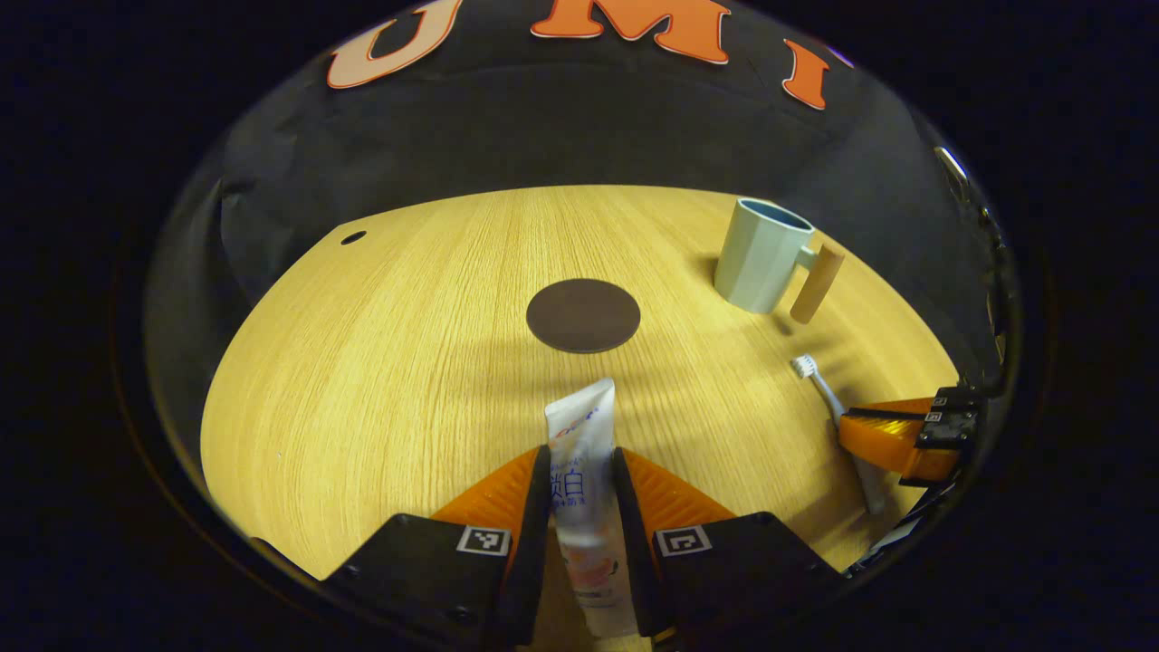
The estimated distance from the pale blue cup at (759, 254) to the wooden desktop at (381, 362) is 12.9 in.
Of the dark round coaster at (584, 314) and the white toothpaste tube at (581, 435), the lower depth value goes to the white toothpaste tube.
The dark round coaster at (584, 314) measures 3.7 in across.
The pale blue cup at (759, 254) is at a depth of 7.7 in.
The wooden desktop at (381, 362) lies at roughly 7.8 in from the camera.
